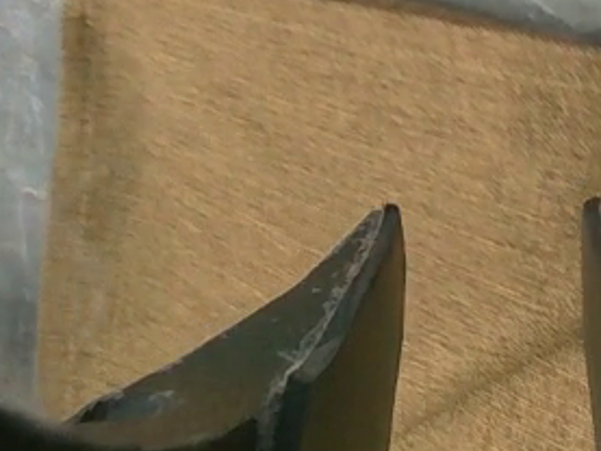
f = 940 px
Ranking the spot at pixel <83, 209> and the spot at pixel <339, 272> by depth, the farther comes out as the spot at pixel <83, 209>.
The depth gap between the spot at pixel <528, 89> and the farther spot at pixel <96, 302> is 13.2 centimeters.
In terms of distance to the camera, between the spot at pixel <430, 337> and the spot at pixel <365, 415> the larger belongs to the spot at pixel <430, 337>.
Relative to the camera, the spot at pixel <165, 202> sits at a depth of 28.0 centimeters.
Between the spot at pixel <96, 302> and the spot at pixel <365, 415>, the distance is 21.8 centimeters.
